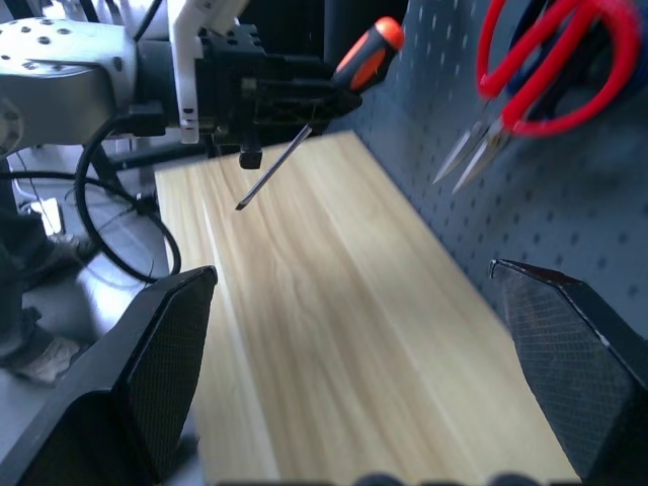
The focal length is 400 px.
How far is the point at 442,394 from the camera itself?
350 mm

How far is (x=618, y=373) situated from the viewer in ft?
0.20

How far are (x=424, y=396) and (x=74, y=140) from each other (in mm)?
324

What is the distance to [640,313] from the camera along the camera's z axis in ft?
0.81

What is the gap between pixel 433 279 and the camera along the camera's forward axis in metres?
0.43

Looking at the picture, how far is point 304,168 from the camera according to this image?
0.57 meters

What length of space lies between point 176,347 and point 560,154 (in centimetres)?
28.1

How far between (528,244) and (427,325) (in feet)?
0.41

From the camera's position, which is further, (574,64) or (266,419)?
(266,419)

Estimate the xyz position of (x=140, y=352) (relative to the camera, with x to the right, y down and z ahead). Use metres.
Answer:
(-0.029, 0.018, 0.066)

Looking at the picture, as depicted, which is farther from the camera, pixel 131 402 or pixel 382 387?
pixel 382 387

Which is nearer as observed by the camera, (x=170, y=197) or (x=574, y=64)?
(x=574, y=64)

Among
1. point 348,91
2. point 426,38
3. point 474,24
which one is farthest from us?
point 426,38

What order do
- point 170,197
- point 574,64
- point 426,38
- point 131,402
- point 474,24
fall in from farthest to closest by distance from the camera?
point 170,197 > point 426,38 > point 474,24 > point 574,64 > point 131,402

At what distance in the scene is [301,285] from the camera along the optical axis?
428 millimetres

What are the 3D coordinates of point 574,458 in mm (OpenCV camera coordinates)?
(47, 40, 73)

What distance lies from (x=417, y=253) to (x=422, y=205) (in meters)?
0.06

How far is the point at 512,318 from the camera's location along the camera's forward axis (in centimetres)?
9.7

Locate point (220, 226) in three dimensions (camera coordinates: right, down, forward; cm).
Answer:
(-11.9, -1.9, 48.8)

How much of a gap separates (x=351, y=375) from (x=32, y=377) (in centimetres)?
95.0

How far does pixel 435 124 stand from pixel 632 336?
373mm

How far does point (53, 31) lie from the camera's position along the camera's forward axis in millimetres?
215

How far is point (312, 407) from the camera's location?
0.34 m
